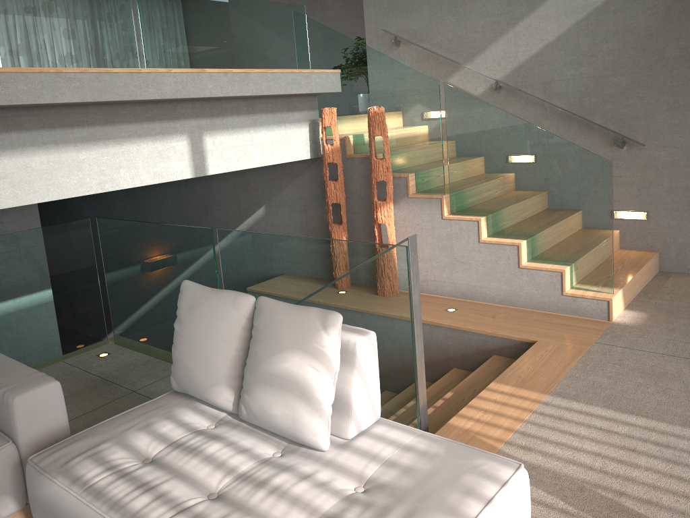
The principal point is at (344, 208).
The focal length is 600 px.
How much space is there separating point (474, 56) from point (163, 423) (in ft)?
15.6

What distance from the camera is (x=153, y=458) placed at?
2220 mm

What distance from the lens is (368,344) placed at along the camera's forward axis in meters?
2.28

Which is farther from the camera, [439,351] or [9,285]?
[439,351]

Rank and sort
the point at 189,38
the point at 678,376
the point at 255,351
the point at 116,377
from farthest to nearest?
the point at 189,38 → the point at 116,377 → the point at 678,376 → the point at 255,351

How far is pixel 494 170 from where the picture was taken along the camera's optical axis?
462 centimetres

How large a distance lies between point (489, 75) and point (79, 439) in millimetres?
4883

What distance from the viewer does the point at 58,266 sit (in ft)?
13.8

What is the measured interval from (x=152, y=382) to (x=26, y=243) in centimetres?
130

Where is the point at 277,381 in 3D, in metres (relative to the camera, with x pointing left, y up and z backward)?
(0.25, -0.64, -2.23)

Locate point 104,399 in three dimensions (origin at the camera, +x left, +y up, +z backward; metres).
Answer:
(1.46, -1.15, -3.60)

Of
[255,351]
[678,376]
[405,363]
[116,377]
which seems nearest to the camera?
[255,351]

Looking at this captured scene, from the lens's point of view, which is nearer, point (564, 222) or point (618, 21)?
point (564, 222)

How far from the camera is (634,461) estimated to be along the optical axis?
2.58 m

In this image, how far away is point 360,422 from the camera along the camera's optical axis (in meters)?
2.26

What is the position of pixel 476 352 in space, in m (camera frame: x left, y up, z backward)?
(-0.94, -1.03, -4.27)

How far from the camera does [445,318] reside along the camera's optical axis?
4.50 m

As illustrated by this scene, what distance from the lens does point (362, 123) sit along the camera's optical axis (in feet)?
17.5

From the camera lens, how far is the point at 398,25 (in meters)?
6.46

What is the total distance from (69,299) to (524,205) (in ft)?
11.2

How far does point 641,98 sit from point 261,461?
450cm

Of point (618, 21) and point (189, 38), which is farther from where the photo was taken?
point (618, 21)

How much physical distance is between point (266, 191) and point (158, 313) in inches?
91.5
